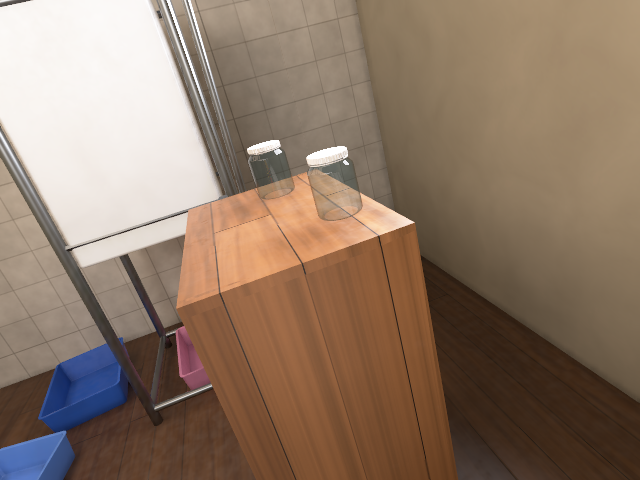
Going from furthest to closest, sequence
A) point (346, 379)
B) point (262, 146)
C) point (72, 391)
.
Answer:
1. point (72, 391)
2. point (262, 146)
3. point (346, 379)

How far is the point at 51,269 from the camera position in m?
2.411

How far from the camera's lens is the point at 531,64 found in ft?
4.394

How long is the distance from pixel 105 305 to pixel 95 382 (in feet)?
1.602

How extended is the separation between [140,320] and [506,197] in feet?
7.787

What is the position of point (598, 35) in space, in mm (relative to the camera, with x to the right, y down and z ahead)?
(781, -573, 1094)

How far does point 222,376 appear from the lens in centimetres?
67.1

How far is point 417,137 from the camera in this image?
2252 millimetres

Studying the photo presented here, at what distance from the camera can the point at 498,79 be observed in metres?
1.507

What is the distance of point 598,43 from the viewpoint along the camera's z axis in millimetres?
1102

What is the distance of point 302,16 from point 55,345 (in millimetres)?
2621

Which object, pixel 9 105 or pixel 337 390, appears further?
pixel 9 105

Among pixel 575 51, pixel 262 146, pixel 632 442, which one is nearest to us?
pixel 262 146

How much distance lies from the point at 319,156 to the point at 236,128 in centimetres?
185.8

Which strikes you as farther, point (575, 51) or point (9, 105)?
point (9, 105)

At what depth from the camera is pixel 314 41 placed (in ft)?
7.940

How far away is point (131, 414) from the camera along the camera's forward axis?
6.571 feet

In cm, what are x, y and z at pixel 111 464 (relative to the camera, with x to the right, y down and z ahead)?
(-92.7, 99.8, 173.6)

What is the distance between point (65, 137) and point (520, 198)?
1776 mm

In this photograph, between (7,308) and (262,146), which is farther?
(7,308)

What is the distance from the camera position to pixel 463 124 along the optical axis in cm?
180.7

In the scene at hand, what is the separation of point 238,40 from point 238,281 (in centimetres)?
210.4

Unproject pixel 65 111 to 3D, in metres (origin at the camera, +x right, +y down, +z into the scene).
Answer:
(-0.910, -0.459, 1.395)
